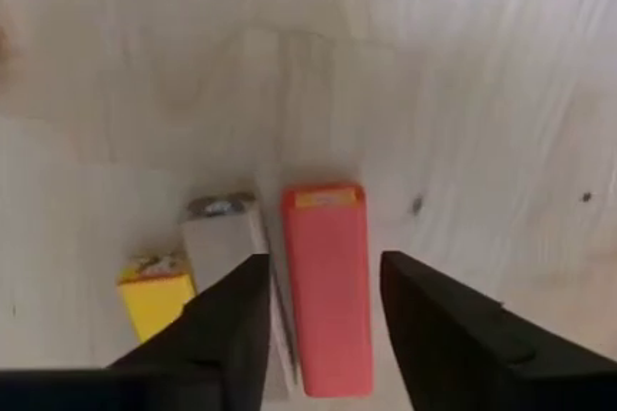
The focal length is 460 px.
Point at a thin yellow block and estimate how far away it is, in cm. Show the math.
Position in the image: (154, 284)
Endpoints: (126, 304), (190, 279)
Apparent size = √((190 - 126)² + (304 - 279)²) = 69 px
Physical size ≈ 2.2 cm
Distance = focal length · physical size / apparent size = 460 · 2.2 / 69 = 14.7 cm
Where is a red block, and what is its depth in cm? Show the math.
Position in the image: (323, 207)
Endpoints: (293, 292), (367, 289)
Apparent size = √((367 - 293)² + (292 - 289)²) = 74 px
Physical size ≈ 2.2 cm
Distance = focal length · physical size / apparent size = 460 · 2.2 / 74 = 13.7 cm
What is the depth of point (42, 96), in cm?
13.2
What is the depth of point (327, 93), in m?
0.129
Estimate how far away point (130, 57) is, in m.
0.127
